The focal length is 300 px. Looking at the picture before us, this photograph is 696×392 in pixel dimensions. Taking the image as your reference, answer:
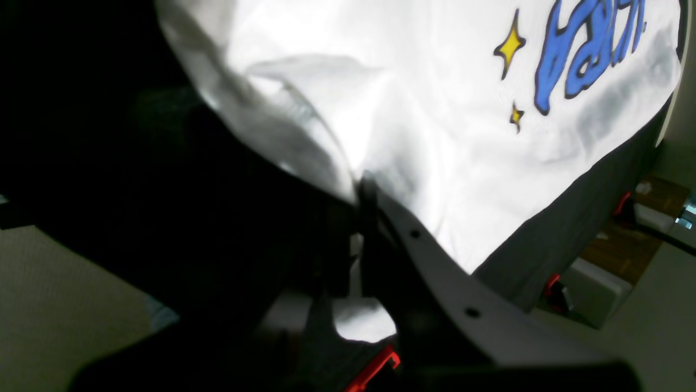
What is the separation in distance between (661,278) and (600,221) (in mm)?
1390

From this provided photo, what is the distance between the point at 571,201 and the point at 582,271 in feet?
4.24

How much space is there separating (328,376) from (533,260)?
33.0cm

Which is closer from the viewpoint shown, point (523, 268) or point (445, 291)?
point (445, 291)

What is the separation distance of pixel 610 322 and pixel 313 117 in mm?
1927

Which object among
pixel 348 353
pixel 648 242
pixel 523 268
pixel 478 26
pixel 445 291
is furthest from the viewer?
pixel 648 242

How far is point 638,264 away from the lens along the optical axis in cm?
131.3

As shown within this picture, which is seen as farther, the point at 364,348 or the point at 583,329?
the point at 583,329

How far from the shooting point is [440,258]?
0.07 meters

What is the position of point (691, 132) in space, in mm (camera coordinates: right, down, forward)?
(680, -127, 577)

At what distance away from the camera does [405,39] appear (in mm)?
112

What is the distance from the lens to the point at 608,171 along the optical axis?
442 millimetres

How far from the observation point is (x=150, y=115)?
8.9 cm

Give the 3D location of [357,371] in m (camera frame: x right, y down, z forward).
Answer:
(0.007, 0.136, 0.231)

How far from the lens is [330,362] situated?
0.20m

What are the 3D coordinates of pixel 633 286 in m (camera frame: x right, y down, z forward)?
(1.250, 0.395, 1.289)

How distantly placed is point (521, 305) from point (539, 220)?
0.635 ft

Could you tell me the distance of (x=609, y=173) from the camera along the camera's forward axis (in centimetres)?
45.7

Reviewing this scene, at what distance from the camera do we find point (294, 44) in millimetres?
91

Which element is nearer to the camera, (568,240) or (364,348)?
(364,348)

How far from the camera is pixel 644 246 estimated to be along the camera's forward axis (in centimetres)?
134.5

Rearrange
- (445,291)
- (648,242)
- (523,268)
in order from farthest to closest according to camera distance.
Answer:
(648,242) → (523,268) → (445,291)

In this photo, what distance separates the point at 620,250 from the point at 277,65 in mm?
1832
